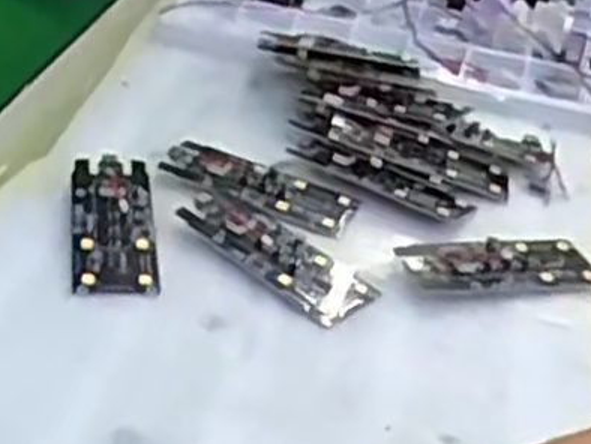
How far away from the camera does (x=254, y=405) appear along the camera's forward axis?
0.417 meters

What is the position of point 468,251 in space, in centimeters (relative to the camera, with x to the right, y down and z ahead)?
(8.4, 1.4, 51.5)

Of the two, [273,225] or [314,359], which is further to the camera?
[273,225]

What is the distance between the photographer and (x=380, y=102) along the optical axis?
2.070 ft

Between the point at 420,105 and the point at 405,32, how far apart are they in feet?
0.445

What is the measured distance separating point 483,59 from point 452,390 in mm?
353

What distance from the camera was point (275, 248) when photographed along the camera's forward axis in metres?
0.501

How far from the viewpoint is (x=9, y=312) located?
17.13 inches

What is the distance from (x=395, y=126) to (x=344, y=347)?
0.621 feet

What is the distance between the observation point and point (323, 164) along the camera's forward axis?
1.888 ft

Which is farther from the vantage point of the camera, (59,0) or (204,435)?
(59,0)

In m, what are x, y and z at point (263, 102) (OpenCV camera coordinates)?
(-0.020, -0.072, 0.646)

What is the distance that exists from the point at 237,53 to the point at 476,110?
159 millimetres

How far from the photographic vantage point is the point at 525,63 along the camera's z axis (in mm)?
733

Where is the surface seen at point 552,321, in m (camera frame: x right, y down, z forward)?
(0.119, 0.046, 0.491)

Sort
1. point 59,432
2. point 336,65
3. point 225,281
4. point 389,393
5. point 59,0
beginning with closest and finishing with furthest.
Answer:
point 59,432, point 389,393, point 225,281, point 336,65, point 59,0

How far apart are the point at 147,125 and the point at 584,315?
0.269 metres

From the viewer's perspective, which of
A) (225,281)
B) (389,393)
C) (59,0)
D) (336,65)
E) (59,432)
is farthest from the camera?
(59,0)

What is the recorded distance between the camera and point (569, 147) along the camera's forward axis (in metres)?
0.641

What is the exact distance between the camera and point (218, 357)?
1.443 ft

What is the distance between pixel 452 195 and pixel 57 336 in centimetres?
24.0

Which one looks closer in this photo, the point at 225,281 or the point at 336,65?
the point at 225,281

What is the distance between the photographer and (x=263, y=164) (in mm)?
578
